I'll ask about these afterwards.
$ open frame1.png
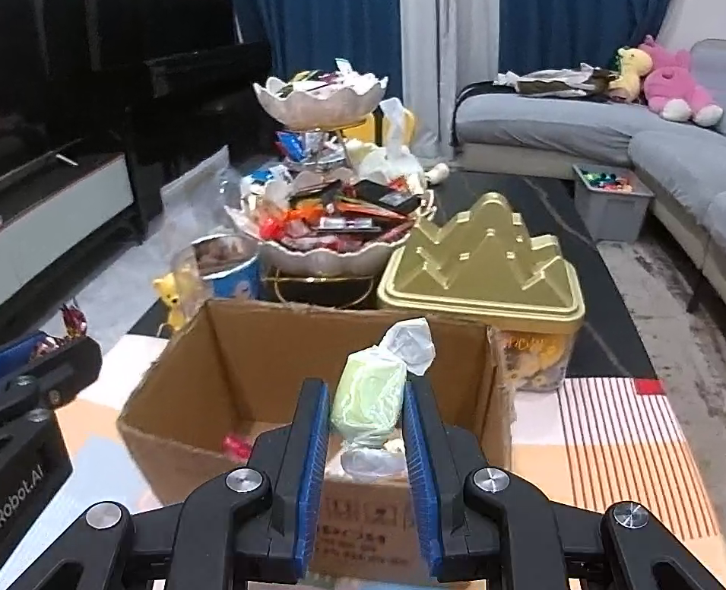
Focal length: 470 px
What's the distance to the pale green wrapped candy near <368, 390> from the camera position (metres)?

0.123 m, roughly.

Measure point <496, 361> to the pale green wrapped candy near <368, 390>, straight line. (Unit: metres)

I'd say 0.205 m.

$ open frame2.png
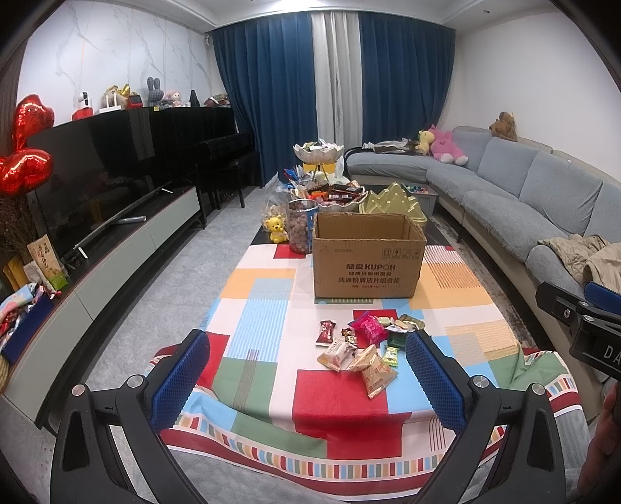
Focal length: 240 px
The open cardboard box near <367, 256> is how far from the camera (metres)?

The depth is 0.460 m.

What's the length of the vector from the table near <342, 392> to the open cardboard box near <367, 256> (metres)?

Close to 0.258 m.

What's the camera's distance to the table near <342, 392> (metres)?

That's 0.348 m.

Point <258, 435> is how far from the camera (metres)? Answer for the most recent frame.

Approximately 0.277 m.

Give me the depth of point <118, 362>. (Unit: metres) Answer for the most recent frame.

Its depth is about 0.798 m.

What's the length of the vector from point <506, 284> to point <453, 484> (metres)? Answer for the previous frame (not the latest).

Close to 0.373 m.

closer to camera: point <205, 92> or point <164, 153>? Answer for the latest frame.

It looks like point <164, 153> is nearer.

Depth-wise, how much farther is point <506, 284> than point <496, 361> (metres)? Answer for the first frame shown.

It's 0.124 m deeper.

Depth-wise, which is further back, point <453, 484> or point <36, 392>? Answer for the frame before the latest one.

Looks like point <36, 392>.

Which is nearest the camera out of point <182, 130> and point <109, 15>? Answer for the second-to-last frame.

Point <109, 15> sits closer.

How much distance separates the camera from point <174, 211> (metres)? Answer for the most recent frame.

I'd say 1.467 m.

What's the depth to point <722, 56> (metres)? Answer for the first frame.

It's about 1.632 m away.

